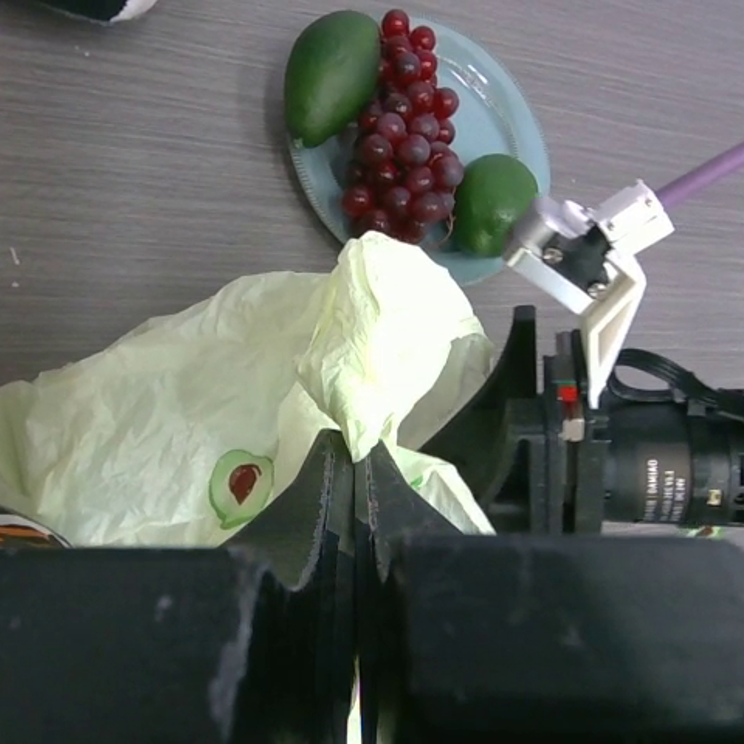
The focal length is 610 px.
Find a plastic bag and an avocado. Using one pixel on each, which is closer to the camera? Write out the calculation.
Plastic bag: pixel (166, 437), depth ≈ 28.7 cm
Avocado: pixel (330, 70), depth ≈ 37.7 cm
Depths: 28.7 < 37.7
Answer: plastic bag
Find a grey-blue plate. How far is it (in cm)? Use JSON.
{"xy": [493, 120], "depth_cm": 49.7}
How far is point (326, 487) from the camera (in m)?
0.11
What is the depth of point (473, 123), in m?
0.49
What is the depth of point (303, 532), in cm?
8.6
